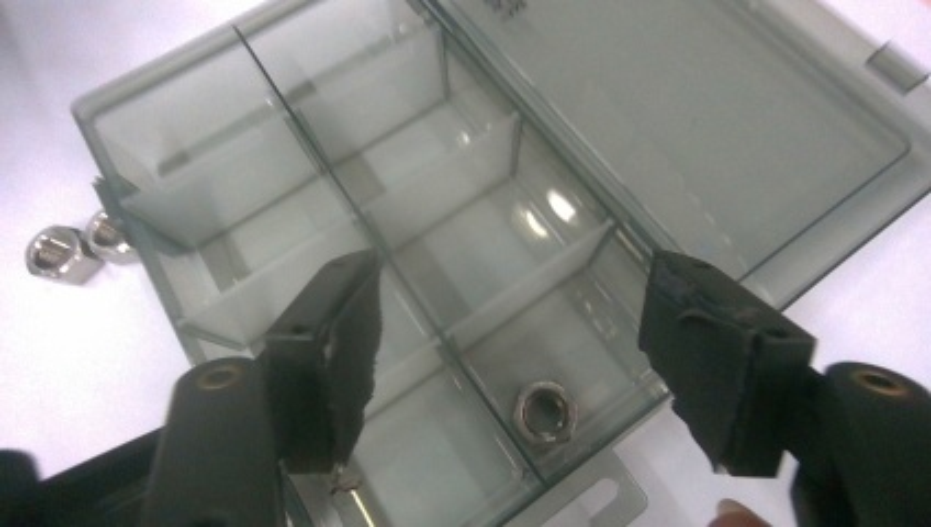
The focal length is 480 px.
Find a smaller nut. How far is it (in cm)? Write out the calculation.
Pixel: (62, 260)
Edges: (60, 279), (70, 229)
Size in pixels = √((70 − 60)² + (279 − 229)²) = 51 px
Real size ≈ 2.0 cm
Distance = focal length × real size / size in pixels = 480 × 2.0 / 51 = 18.8 cm
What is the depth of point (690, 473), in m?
0.16
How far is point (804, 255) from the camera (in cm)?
18.1
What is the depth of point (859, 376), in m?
0.06
